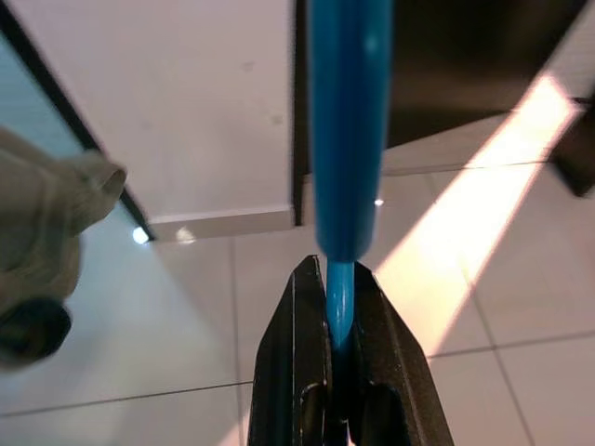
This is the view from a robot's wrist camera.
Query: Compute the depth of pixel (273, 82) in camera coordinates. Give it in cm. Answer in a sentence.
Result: The distance between the lens and pixel (273, 82) is 57.4 cm.
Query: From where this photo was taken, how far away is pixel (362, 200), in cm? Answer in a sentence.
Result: Looking through the camera, pixel (362, 200) is about 6.8 cm away.
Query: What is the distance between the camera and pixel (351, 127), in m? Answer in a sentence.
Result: Looking through the camera, pixel (351, 127) is about 0.061 m away.
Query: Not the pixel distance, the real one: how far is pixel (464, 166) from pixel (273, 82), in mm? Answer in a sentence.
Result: A straight line from pixel (464, 166) to pixel (273, 82) would be 708 mm long.
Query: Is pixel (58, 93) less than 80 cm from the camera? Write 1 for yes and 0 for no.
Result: 1
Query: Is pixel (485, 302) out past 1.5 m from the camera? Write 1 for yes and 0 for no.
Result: 0
